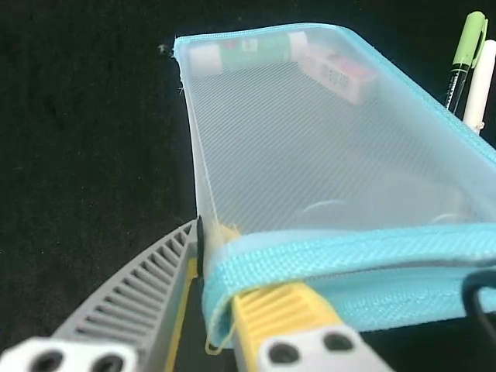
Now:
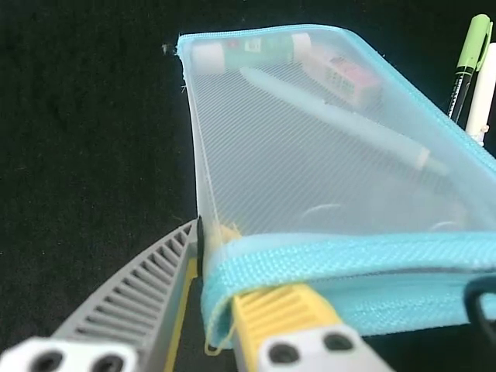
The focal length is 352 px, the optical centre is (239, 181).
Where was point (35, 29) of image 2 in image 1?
[32, 30]
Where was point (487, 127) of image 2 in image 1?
[483, 124]
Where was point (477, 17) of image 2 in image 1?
[472, 14]
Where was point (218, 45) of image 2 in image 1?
[214, 46]
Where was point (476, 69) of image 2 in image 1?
[471, 66]
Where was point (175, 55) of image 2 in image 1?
[172, 57]
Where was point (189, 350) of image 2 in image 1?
[188, 348]
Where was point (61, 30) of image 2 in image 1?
[58, 30]
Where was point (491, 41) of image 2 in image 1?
[487, 38]
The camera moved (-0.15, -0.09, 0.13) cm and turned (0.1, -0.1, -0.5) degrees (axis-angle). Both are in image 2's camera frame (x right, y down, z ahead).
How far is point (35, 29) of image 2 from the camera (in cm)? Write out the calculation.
Match in image 1: (32, 30)
Lens distortion: small
Corrected for the turn = (32, 30) rotated by (-0.1, 0.1, 0.5) degrees = (34, 29)
Parallax in x = 34 - 35 = -1 px, too small to triangulate
Estimated depth ≈ 28.6 cm
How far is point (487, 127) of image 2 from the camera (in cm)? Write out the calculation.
Match in image 1: (483, 124)
Lens distortion: small
Corrected for the turn = (483, 124) rotated by (-0.1, 0.1, 0.5) degrees = (484, 127)
Parallax in x = 484 - 487 = -3 px, too small to triangulate
Estimated depth ≈ 26.4 cm
